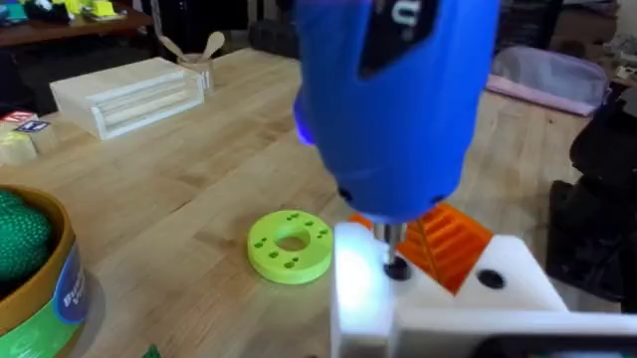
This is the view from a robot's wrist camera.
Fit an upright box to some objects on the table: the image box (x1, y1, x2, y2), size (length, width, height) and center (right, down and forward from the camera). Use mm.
lime green disc: [247, 210, 332, 284], [84, 81, 22], [-29, 72, 373] mm

